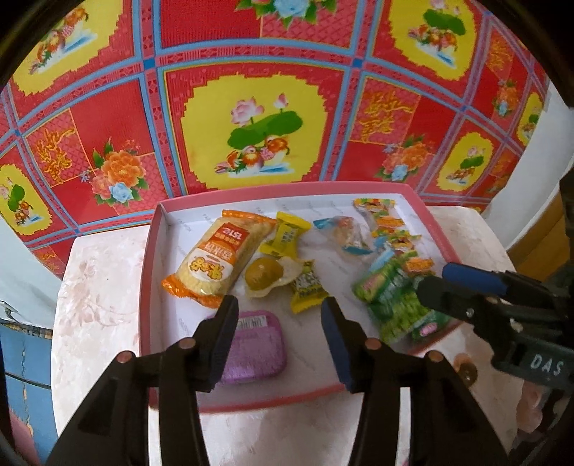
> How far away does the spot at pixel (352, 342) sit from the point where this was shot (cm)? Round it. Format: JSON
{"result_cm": 8}
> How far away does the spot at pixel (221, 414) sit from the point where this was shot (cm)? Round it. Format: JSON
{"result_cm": 11}
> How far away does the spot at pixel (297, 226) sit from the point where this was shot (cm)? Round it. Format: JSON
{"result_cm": 19}
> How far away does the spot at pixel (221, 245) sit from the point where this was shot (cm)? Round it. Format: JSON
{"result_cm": 17}
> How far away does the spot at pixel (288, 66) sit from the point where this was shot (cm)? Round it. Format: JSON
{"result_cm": 12}
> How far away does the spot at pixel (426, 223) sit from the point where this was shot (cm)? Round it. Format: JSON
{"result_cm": 21}
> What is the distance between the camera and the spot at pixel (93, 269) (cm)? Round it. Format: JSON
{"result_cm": 16}
